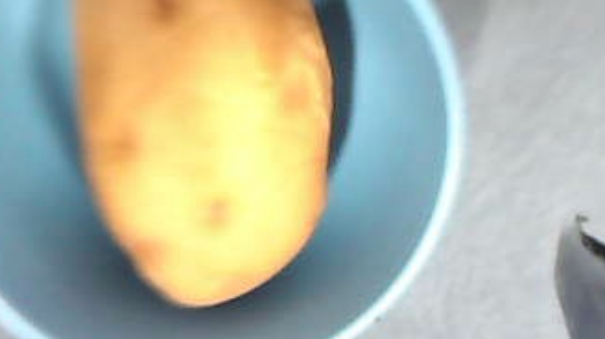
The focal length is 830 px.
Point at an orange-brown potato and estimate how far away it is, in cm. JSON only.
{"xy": [203, 109], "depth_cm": 18.0}
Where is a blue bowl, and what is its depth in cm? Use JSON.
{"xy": [399, 198], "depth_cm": 20.8}
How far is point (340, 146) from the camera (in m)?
0.232
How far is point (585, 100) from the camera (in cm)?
25.1
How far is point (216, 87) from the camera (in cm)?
18.0
